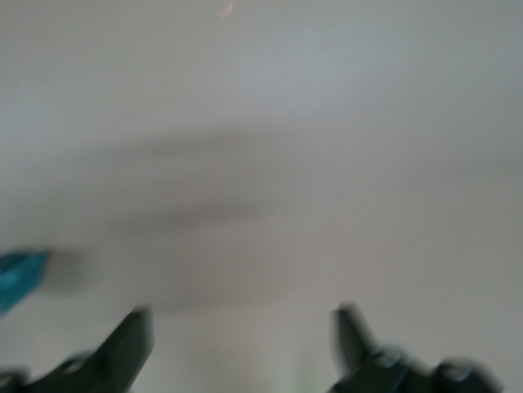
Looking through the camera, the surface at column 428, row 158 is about 0.483m away.
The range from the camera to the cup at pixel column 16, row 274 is 0.451m.
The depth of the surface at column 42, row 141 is 0.461m.
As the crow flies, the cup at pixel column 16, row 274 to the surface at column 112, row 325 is 0.179m.
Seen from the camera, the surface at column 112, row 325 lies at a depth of 0.556m.
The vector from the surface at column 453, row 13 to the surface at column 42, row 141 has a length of 0.608m.
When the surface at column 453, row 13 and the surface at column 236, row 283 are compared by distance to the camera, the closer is the surface at column 453, row 13.
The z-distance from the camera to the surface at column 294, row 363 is 0.591m.
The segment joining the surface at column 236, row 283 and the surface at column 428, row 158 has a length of 0.368m.
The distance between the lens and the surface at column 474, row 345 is 0.589m.
